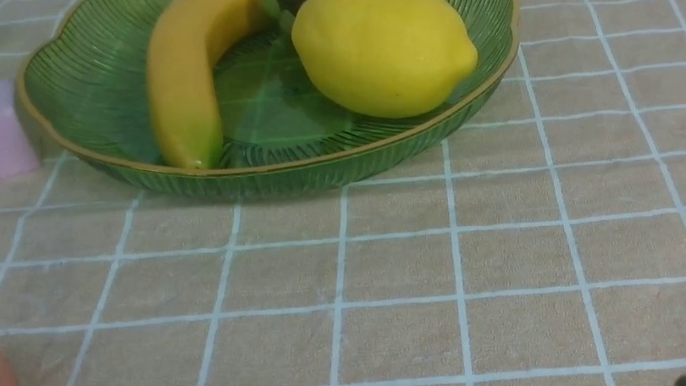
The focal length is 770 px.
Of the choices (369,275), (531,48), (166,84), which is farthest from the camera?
(531,48)

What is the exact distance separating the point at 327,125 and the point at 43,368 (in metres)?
0.176

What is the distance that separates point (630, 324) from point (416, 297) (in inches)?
3.21

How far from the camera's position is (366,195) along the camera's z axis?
35.1 centimetres

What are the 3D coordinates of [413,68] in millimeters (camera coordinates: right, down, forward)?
(33, -58, 357)

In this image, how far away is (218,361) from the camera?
11.29 inches

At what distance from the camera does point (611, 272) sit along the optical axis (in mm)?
291

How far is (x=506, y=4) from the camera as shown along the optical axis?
0.394 m

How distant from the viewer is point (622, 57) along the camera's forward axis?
41.2 centimetres

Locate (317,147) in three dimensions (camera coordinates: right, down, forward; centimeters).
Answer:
(-1.2, -2.2, 38.4)

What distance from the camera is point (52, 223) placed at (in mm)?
364

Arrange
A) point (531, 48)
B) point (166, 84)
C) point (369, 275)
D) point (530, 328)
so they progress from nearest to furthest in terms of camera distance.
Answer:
point (530, 328), point (369, 275), point (166, 84), point (531, 48)

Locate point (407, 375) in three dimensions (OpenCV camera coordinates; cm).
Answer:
(2.3, 6.5, 26.8)

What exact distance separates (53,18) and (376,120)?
0.869ft

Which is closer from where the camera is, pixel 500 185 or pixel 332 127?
pixel 500 185

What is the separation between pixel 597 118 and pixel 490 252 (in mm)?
109

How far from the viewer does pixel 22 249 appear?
0.354 metres

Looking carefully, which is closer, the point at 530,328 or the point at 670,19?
the point at 530,328

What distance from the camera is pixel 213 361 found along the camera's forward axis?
0.288 metres

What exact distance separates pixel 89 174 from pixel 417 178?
0.161m

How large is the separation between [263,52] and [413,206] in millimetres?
172

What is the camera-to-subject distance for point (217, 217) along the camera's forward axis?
13.90 inches

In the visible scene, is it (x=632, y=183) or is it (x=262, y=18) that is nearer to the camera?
(x=632, y=183)
